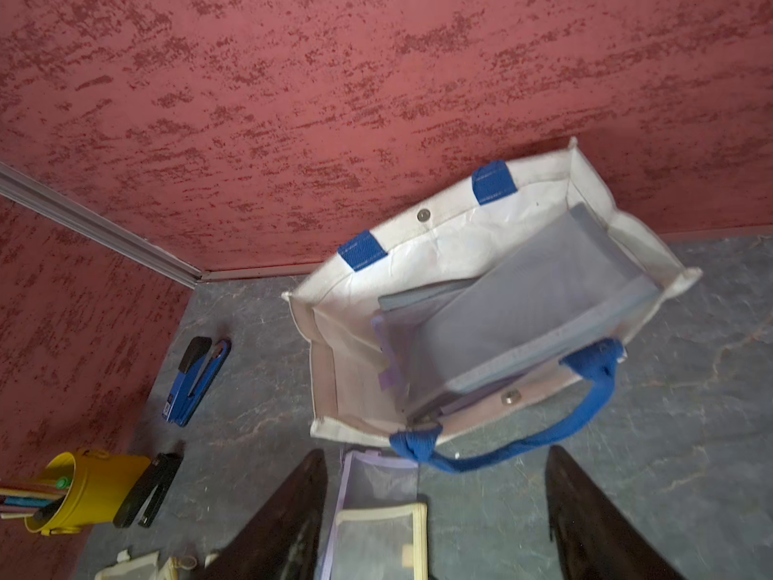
end effector tip to the canvas bag at pixel x=452, y=236 distance (cm):
27.4
